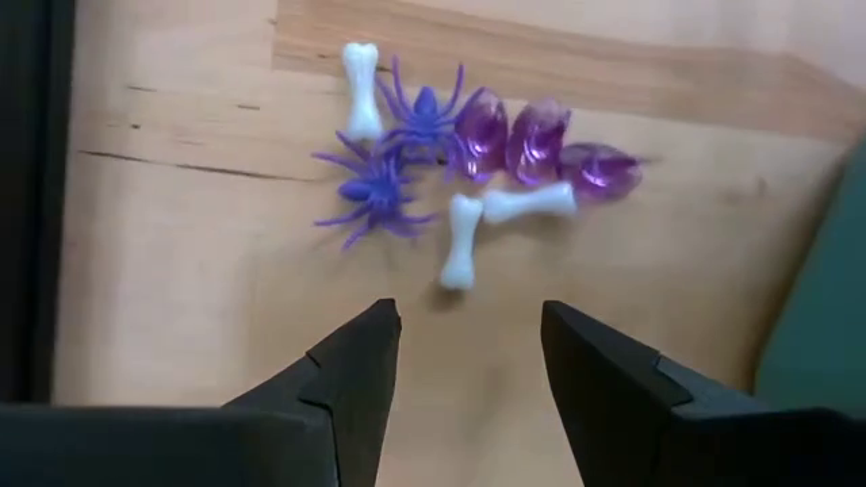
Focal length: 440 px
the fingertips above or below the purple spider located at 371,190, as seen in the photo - below
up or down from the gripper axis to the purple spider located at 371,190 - up
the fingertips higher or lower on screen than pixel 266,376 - higher
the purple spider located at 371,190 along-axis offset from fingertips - 0.8 inches
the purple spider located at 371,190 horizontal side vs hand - left
